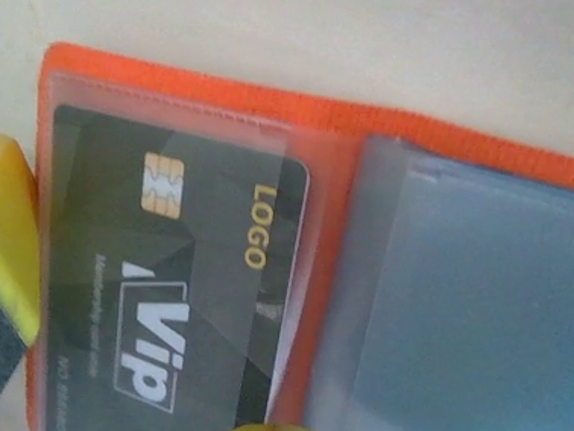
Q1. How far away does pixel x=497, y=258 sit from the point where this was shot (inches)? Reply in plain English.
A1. From the lens, pixel x=497, y=258 is about 4 inches away.

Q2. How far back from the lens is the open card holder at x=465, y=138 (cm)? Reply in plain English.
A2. Seen from the camera, the open card holder at x=465, y=138 lies at a depth of 10 centimetres.

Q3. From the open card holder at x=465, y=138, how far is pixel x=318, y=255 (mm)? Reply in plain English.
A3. The open card holder at x=465, y=138 and pixel x=318, y=255 sit about 32 millimetres from each other.

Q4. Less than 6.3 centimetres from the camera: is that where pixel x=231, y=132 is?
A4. No

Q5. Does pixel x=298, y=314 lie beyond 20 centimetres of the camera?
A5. No

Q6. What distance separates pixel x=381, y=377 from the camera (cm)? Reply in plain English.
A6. The camera sees pixel x=381, y=377 at a depth of 11 centimetres.

